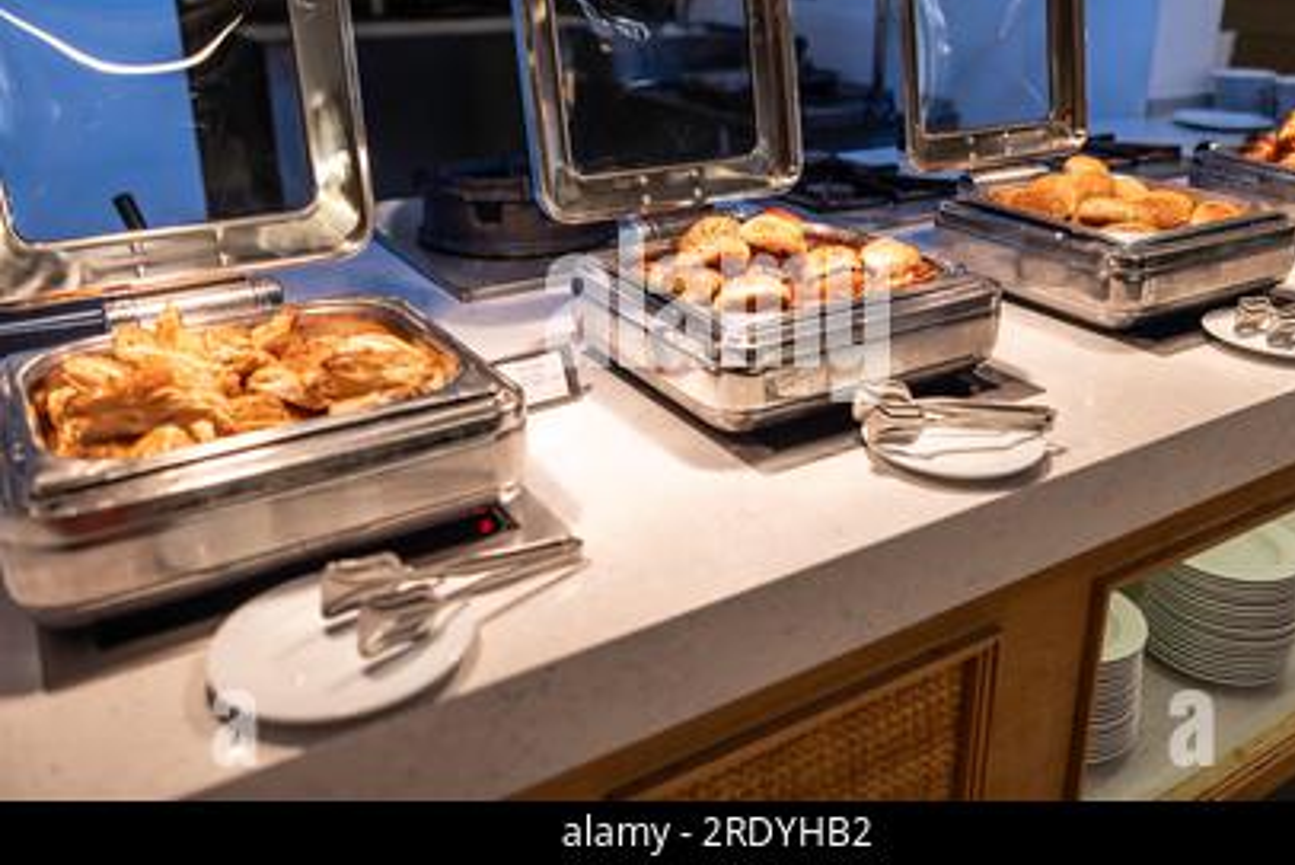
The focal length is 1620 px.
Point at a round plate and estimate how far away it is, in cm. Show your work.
Position in the image: (320, 662)
Endpoints: (208, 655), (454, 668)
Span in the image = √((454 - 208)² + (668 - 655)²) = 246 px
Actual span ≈ 17.6 cm
Depth = focal length · actual span / span in the image = 1620 · 17.6 / 246 = 115.9 cm
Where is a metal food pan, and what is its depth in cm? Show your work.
Position in the image: (783, 343)
Endpoints: (585, 339), (996, 336)
Span in the image = √((996 - 585)² + (339 - 336)²) = 411 px
Actual span ≈ 37.8 cm
Depth = focal length · actual span / span in the image = 1620 · 37.8 / 411 = 149.0 cm
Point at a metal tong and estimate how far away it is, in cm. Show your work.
Position in the image: (409, 579)
Endpoints: (320, 592), (582, 547)
Span in the image = √((582 - 320)² + (592 - 547)²) = 266 px
Actual span ≈ 19.7 cm
Depth = focal length · actual span / span in the image = 1620 · 19.7 / 266 = 120.0 cm
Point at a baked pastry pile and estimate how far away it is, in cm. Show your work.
Position in the image: (228, 381)
Endpoints: (33, 406), (451, 355)
Span in the image = √((451 - 33)² + (406 - 355)²) = 421 px
Actual span ≈ 35.0 cm
Depth = focal length · actual span / span in the image = 1620 · 35.0 / 421 = 134.7 cm
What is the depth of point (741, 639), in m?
1.29
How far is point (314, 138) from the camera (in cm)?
160.0
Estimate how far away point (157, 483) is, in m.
1.18
